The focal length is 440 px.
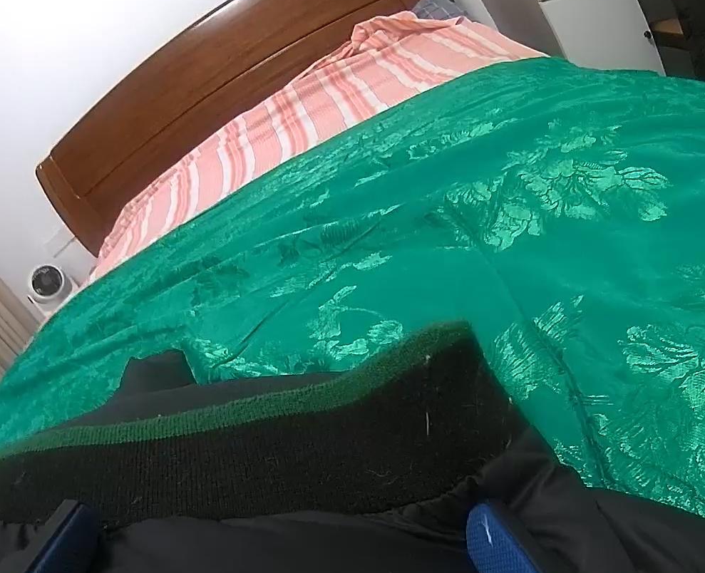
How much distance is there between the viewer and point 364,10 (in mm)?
1303

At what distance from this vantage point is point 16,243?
180.2cm

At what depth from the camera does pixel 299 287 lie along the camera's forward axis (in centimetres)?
29.6

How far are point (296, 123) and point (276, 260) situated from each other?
0.943 m

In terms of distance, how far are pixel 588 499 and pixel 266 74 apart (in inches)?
62.24

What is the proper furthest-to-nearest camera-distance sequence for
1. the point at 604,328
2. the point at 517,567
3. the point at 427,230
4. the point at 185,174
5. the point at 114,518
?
the point at 185,174 → the point at 427,230 → the point at 604,328 → the point at 114,518 → the point at 517,567

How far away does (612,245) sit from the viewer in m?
0.173

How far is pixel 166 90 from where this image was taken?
56.88 inches

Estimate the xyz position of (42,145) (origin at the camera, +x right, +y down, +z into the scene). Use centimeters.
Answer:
(-138.0, -75.5, 157.2)

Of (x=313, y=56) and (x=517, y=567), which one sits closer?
(x=517, y=567)

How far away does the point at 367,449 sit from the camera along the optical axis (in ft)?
0.367

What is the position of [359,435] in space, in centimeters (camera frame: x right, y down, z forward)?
(0.2, 4.0, 11.2)

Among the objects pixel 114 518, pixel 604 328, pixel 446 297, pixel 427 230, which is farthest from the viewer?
pixel 427 230

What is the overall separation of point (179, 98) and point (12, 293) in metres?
1.528

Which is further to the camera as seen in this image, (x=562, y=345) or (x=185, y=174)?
(x=185, y=174)

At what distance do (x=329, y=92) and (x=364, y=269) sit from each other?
1123 millimetres

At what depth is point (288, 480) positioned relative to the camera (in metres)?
0.108

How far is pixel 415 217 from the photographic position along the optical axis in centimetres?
29.3

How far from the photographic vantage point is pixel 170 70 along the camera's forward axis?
1.417m

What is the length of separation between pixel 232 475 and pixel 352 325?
0.128 metres

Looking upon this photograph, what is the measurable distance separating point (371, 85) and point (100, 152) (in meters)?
1.161

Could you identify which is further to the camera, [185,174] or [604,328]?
[185,174]

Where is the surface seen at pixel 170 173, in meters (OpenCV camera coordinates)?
(-0.631, -0.433, 1.436)
